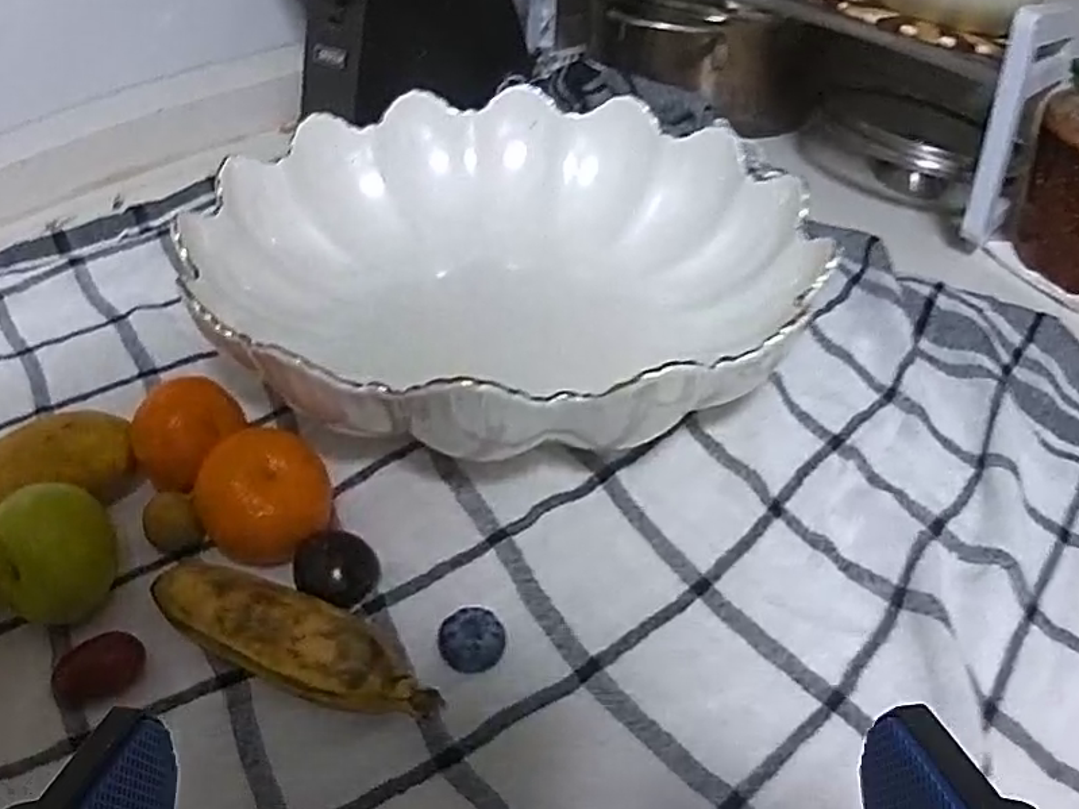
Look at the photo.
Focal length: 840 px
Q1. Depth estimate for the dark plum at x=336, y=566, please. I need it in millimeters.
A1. Around 261 mm.

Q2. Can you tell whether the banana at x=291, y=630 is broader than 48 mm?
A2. No.

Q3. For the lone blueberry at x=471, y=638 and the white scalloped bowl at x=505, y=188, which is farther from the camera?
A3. The white scalloped bowl.

